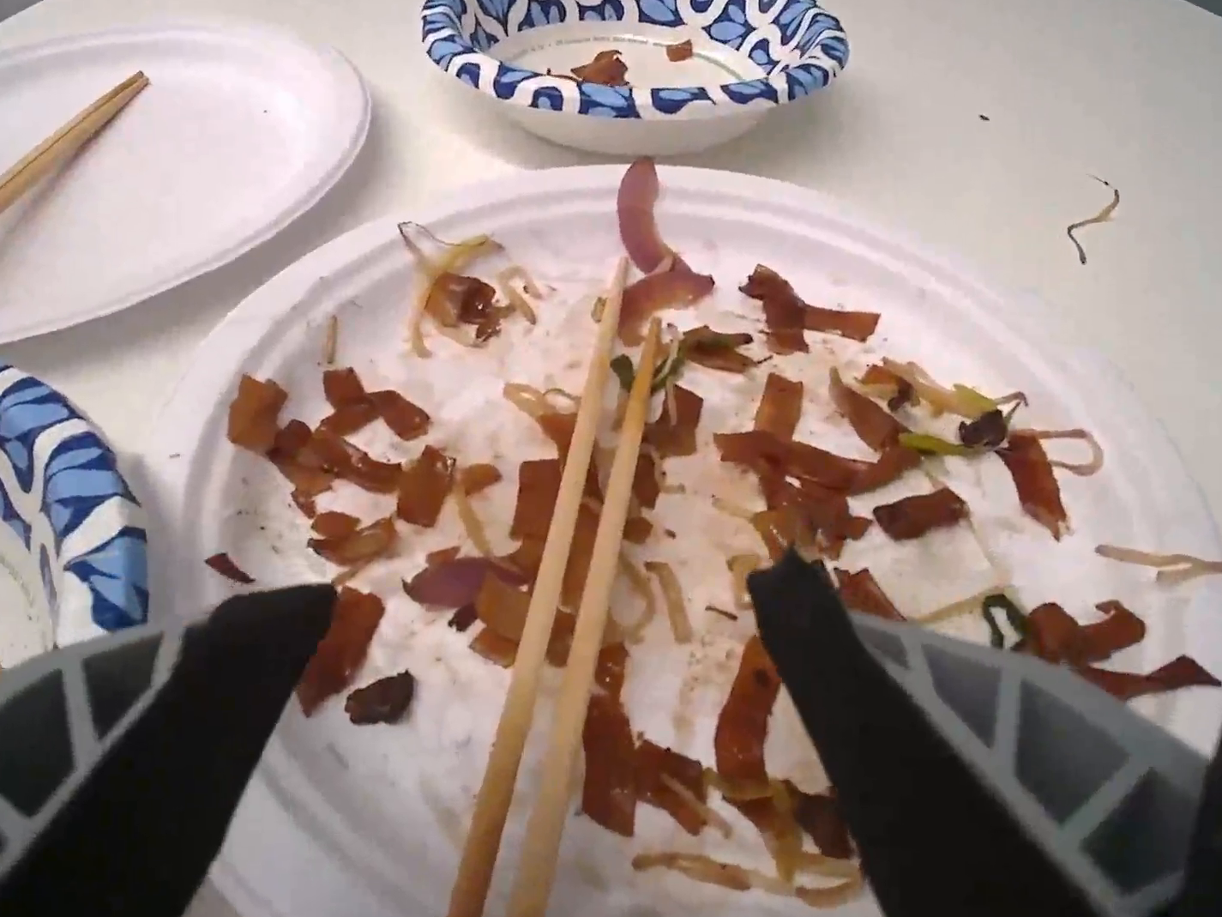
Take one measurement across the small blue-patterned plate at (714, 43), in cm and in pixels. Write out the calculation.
Real span: about 16.4 cm
Edge pixels: (421, 33), (838, 71)
Span in the image = sqrt((838 - 421)^2 + (71 - 33)^2) = 419 px
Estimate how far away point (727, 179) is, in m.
0.285
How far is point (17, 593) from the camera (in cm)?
18.2
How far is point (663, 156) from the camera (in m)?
0.337
